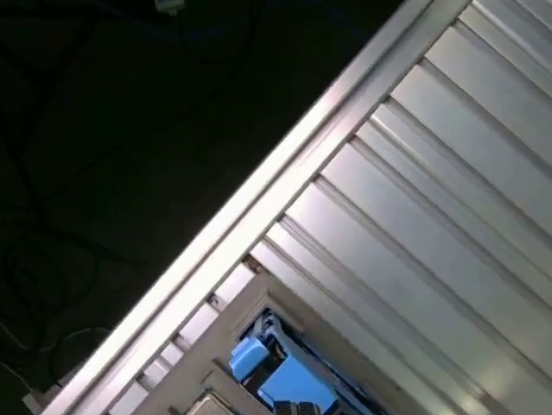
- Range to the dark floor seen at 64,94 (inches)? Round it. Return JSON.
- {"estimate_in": 48}
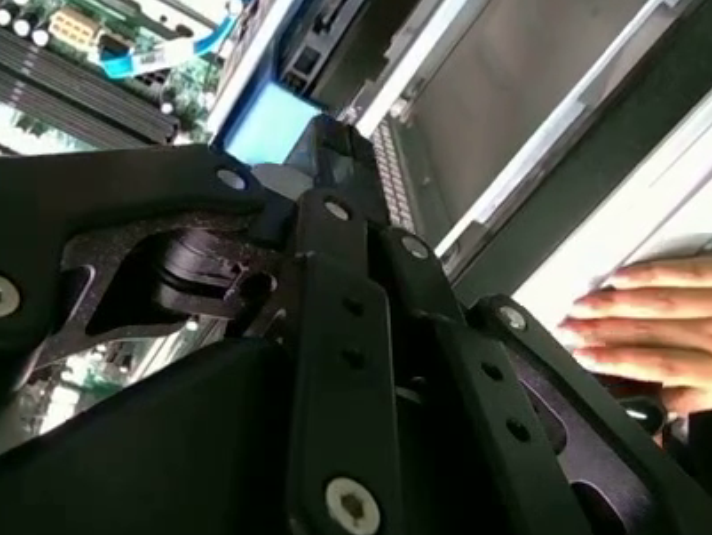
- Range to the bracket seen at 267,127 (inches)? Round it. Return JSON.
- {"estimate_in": 8}
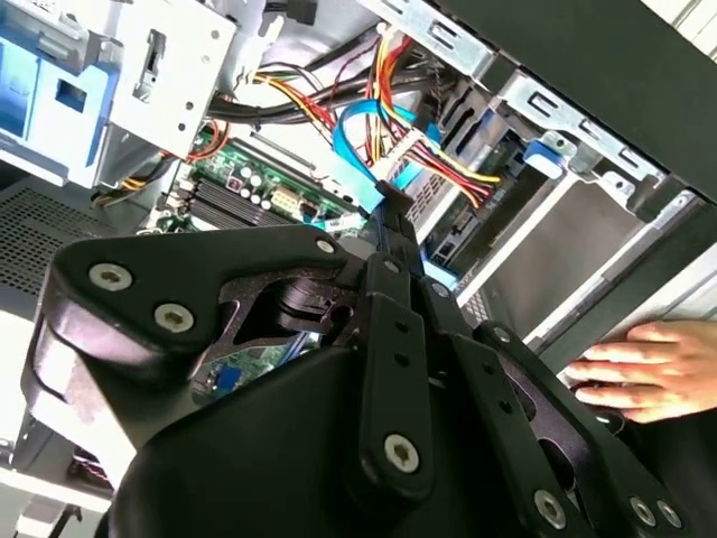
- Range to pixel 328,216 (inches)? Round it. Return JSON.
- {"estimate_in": 14}
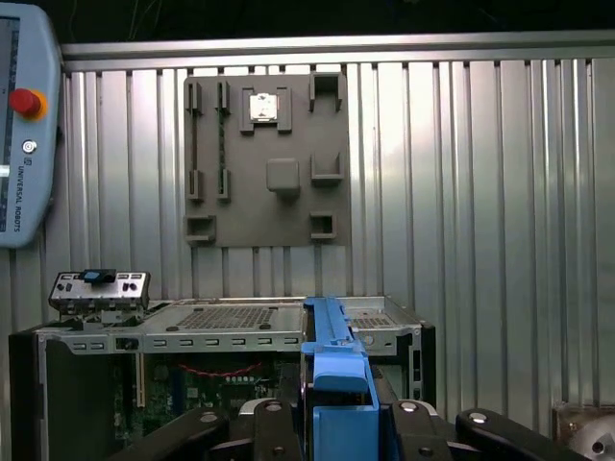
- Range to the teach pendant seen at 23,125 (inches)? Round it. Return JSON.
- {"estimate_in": 18}
